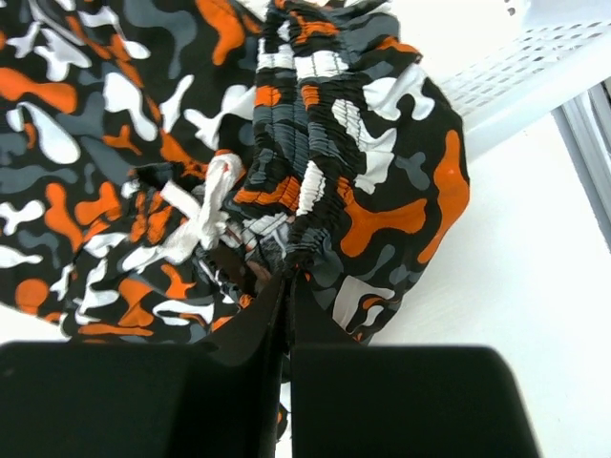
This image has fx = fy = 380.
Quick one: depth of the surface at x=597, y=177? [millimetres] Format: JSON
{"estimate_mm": 297}
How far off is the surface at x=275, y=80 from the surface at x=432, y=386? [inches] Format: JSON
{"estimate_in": 5.2}
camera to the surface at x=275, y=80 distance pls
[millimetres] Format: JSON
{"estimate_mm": 143}
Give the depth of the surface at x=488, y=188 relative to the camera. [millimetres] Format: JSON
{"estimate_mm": 300}
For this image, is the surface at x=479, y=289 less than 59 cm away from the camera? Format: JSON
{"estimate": true}
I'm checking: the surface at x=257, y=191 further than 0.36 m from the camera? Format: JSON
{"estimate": false}
